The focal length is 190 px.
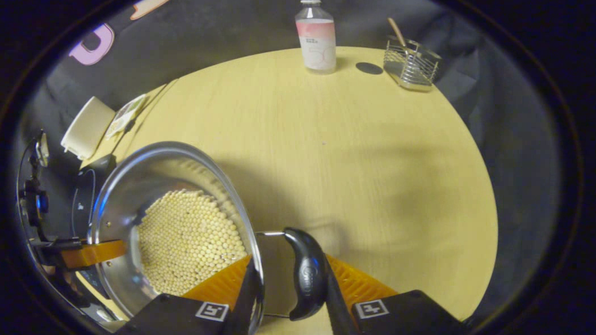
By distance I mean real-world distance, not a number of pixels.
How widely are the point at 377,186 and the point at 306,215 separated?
0.304 ft

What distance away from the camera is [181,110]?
1.003 ft

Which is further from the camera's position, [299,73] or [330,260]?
[299,73]

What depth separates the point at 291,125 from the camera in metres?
0.25

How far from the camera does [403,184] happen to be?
197 millimetres

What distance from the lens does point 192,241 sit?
0.605 feet

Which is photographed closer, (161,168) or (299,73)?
(161,168)

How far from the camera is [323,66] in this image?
11.37 inches

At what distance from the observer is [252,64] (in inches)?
13.93

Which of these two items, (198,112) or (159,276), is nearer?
(159,276)

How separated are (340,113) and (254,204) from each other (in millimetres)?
187

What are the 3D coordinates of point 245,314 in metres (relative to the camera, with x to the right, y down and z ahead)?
(-0.027, 0.088, 0.063)

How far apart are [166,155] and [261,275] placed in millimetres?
170

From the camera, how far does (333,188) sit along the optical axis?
204mm

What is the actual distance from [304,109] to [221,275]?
25.7cm

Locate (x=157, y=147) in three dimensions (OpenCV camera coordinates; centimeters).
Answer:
(-15.5, -3.1, 15.8)

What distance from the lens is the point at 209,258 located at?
0.17 metres

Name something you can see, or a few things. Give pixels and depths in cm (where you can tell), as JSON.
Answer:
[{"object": "bottle", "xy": [315, 37]}, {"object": "wire basket", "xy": [411, 62]}, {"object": "pot", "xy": [150, 176], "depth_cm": 18.4}]
